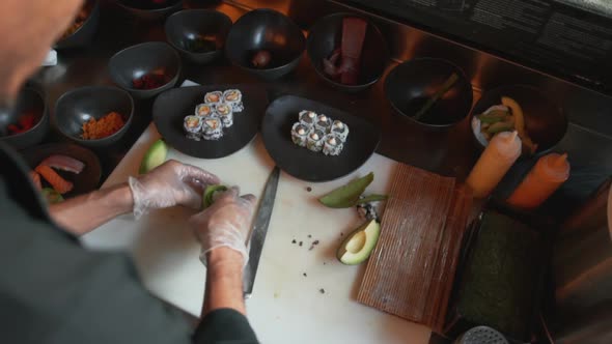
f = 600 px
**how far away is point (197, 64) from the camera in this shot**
I'd say 1.151 m.

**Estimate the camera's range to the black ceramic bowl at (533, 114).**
The camera is 1.027 m from the black ceramic bowl at (533, 114).

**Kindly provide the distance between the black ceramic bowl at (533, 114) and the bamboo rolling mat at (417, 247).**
It comes to 0.319 m.

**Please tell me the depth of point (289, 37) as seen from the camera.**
Close to 1.147 m.

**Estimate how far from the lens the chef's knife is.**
Looks like 0.951 m.

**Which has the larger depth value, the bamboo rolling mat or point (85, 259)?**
The bamboo rolling mat is further.

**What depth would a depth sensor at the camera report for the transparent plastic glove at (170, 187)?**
0.934 m or so.

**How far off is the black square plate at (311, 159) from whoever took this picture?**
The black square plate at (311, 159) sits about 1.026 m away.

